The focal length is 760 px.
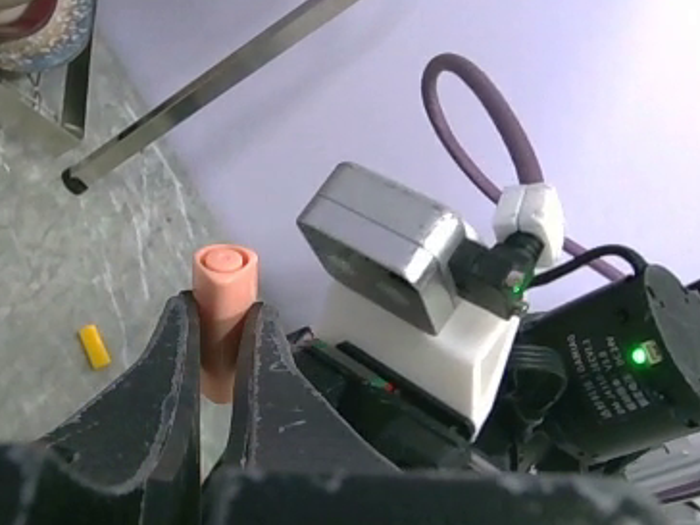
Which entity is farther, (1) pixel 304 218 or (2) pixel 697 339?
(2) pixel 697 339

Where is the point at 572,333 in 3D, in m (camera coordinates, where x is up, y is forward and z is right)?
(-0.024, 0.269, 0.075)

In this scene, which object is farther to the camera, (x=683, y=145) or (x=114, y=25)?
(x=114, y=25)

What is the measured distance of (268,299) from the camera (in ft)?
2.817

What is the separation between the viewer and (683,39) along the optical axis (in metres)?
0.704

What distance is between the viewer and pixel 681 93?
0.719 metres

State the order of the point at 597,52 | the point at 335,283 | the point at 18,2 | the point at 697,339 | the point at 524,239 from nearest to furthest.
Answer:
the point at 524,239
the point at 335,283
the point at 697,339
the point at 18,2
the point at 597,52

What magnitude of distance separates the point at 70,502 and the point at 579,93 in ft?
2.470

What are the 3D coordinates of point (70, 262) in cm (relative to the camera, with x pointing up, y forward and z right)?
(0.0, 54.3, -20.9)

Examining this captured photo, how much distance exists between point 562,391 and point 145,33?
0.669 metres

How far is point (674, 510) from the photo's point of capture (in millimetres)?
819

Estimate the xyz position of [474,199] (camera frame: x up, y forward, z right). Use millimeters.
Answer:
(65, 783, 124)

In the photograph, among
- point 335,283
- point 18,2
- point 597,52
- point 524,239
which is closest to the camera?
point 524,239

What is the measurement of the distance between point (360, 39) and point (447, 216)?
597mm

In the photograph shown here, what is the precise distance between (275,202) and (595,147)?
328mm

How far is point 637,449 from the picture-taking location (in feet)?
0.881

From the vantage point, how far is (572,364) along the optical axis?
26.7 cm

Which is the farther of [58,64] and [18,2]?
[58,64]

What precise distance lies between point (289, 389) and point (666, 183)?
2.373 feet

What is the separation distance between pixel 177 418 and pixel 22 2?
0.502 metres

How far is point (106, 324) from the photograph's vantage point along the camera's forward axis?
0.551 meters

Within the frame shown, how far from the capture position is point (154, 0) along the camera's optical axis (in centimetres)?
78.0

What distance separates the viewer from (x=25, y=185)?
1.751 feet
